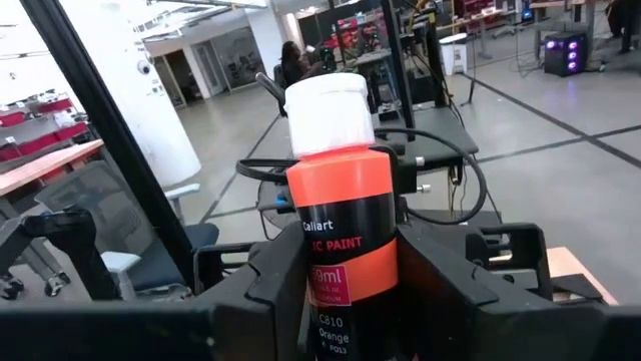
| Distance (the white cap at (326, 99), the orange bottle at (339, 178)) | 1 in. |
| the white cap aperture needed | 1 in. |
